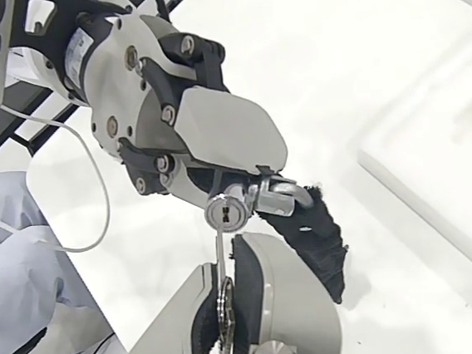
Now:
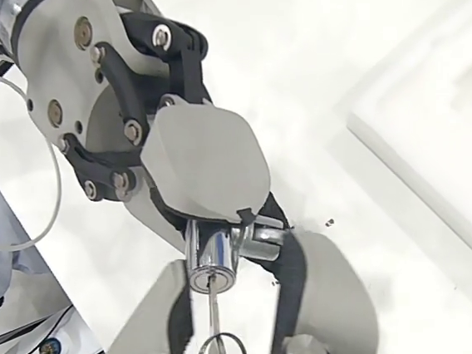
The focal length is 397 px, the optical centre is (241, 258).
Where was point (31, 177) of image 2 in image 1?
[79, 211]
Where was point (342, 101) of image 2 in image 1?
[354, 140]
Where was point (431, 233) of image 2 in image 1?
[440, 255]
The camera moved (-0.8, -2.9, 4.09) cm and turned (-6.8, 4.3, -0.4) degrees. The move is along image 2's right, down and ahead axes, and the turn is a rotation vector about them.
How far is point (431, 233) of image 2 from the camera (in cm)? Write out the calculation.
In image 1: (440, 255)
Lens distortion: small
With the camera's turn undone = (440, 255) rotated by (6.8, -4.3, 0.4) degrees = (406, 210)
Disparity in x = 406 − 431 = -25 px
Pixels from centre = 406 − 241 = 165 px
Depth = (focal length × move right − pixels from centre × move ahead) ÷ disparity = (397 × (-0.8) − 165 × 4.09) ÷ (-25) = (-317.6 − 674.85) ÷ (-25) = -992.45 ÷ (-25) = 39.7 cm
